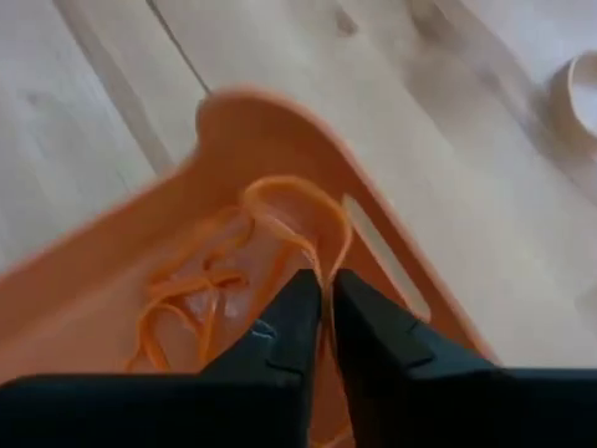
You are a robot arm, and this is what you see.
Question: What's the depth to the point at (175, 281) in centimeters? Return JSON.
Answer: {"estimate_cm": 18.1}

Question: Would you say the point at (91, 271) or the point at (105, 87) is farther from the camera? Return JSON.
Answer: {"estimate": "point at (105, 87)"}

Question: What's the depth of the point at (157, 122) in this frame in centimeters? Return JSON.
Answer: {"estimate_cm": 20.6}

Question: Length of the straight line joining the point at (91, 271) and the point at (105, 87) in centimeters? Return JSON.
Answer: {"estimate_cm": 10.0}

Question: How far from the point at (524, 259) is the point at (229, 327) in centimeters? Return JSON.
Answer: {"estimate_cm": 14.1}

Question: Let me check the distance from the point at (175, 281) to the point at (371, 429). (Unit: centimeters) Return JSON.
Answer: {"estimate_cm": 12.6}

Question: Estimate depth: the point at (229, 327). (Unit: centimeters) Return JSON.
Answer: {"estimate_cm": 17.7}

